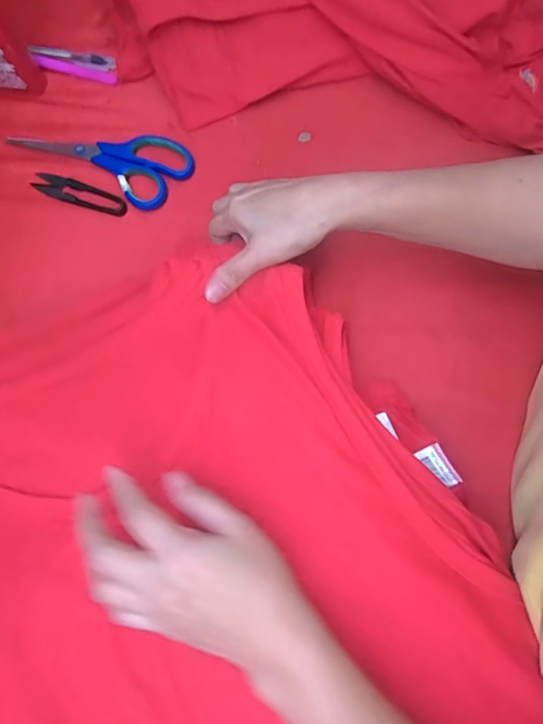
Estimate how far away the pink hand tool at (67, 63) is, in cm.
46.9
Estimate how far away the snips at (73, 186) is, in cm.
44.4
